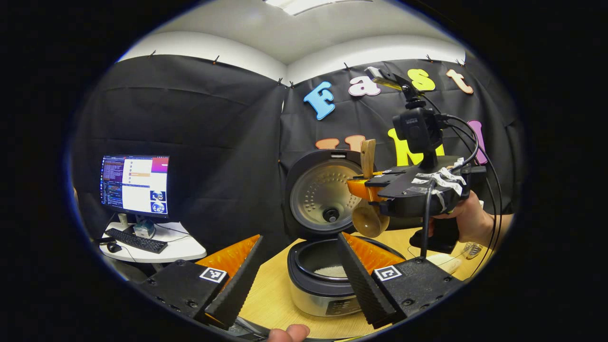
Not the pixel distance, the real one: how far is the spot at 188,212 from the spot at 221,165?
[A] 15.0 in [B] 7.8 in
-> A
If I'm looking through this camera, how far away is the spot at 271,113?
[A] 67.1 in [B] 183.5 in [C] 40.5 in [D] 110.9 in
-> C
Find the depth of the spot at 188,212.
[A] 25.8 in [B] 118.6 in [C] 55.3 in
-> A
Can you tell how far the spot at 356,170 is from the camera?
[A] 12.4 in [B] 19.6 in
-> A
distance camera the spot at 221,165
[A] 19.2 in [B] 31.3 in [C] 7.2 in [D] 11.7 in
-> B
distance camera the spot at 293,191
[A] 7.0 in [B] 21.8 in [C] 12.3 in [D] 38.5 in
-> C
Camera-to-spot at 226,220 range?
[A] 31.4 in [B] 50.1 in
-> A
